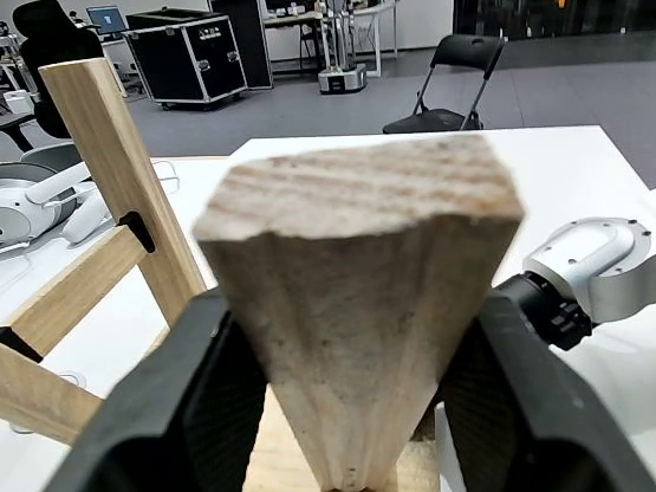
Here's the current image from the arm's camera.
Pixel (x=622, y=166) or pixel (x=492, y=219), which one's closer? Format: JSON
Answer:
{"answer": "pixel (x=492, y=219)"}
Pixel (x=461, y=147) or pixel (x=604, y=318), which one's closer? Format: JSON
Answer:
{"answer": "pixel (x=461, y=147)"}
Pixel (x=486, y=285) or pixel (x=50, y=394), which one's closer? Format: JSON
Answer:
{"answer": "pixel (x=486, y=285)"}
Please tell me the depth of pixel (x=469, y=193) as seen from the camera. Answer in centimetres. Format: JSON
Answer:
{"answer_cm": 5.3}
